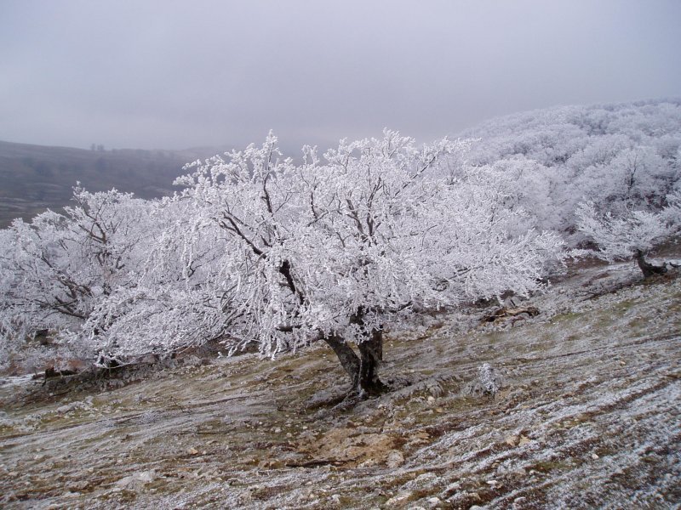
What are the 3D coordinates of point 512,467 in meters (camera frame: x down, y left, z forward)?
(2.63, -2.12, 4.65)

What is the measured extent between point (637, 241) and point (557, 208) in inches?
871

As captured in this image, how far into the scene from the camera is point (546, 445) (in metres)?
5.04

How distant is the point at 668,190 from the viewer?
142ft

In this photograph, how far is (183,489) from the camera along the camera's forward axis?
5453 mm

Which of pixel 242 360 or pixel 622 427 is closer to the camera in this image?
pixel 622 427

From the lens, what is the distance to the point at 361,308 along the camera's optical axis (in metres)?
9.13

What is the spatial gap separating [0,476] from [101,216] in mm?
15708

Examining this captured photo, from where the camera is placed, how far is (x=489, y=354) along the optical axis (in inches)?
493

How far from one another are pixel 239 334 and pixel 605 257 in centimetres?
2375

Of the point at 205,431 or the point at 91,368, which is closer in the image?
the point at 205,431

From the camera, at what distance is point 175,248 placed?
8227 millimetres

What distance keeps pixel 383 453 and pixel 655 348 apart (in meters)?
7.71

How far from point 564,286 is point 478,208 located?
17.6 metres

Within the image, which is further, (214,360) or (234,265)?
(214,360)

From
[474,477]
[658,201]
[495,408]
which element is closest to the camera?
[474,477]

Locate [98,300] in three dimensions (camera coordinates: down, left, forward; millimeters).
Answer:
(2030, 10794, 16812)

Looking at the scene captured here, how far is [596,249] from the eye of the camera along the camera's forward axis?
3706 cm

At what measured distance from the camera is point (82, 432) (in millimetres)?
10031

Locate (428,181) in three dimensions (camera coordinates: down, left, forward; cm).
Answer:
(-210, -251, 1074)

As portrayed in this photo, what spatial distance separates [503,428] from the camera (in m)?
5.92

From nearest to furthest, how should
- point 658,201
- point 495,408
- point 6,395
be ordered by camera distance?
point 495,408
point 6,395
point 658,201

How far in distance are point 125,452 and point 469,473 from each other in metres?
6.93
